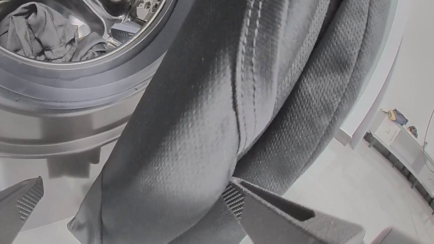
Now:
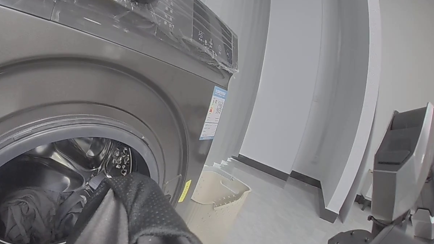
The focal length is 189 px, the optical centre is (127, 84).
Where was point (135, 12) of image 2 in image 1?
out of view
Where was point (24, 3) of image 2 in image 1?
out of view
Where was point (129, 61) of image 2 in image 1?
out of view
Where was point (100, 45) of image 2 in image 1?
out of view
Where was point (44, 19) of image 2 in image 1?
out of view
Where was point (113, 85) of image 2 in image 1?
out of view
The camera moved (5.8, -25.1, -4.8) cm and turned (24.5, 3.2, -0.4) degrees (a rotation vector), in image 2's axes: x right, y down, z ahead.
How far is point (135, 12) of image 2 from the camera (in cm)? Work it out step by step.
Same point in image 1: out of view, so can't triangulate
Depth by eye ~ 20.4 cm
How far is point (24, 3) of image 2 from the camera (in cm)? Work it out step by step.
Same point in image 1: out of view, so can't triangulate
Depth by eye ~ 14.6 cm
